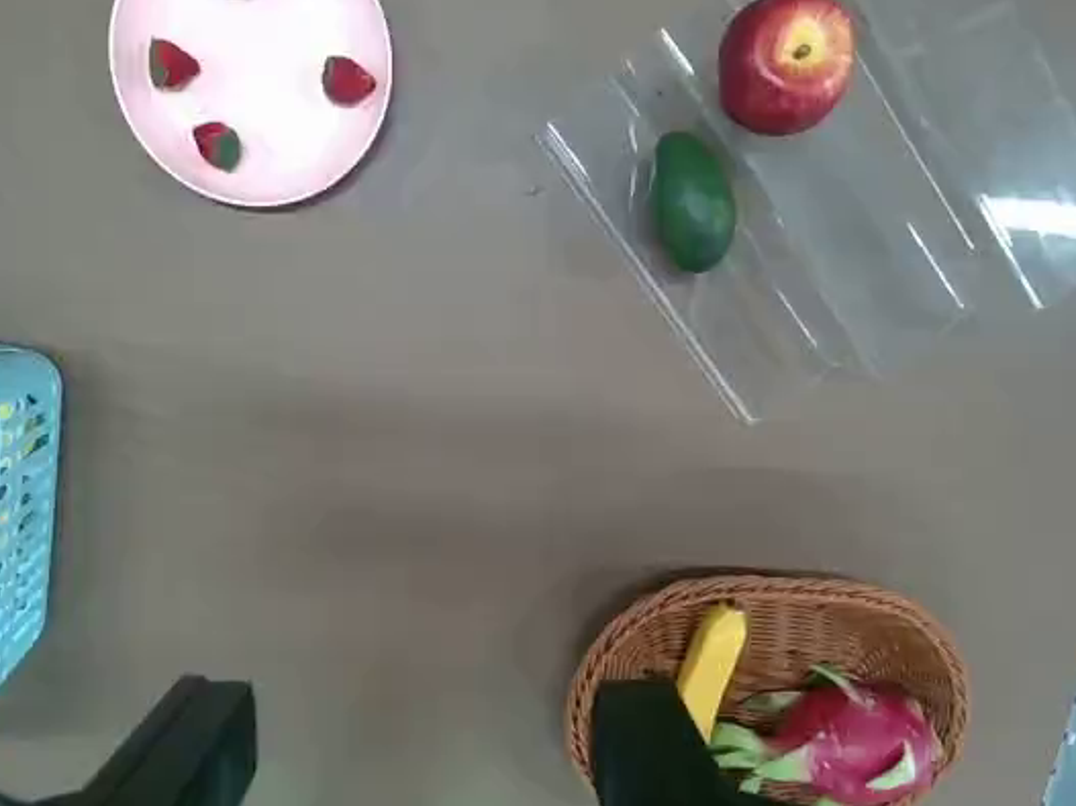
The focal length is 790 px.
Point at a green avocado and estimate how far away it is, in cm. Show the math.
Pixel: (693, 198)
Edges: (671, 131), (706, 270)
Size in pixels = sqrt((706 - 671)^2 + (270 - 131)^2) = 143 px
Physical size: about 9.9 cm
Depth = focal length * physical size / size in pixels = 790 * 9.9 / 143 = 54.7 cm
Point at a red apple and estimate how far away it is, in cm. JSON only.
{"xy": [785, 58], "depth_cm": 44.7}
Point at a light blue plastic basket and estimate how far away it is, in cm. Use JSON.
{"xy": [27, 476], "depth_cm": 57.6}
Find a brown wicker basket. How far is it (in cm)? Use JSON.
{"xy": [780, 629], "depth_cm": 69.7}
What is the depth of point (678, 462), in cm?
67.0
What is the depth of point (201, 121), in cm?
57.7
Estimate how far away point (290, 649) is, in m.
0.693
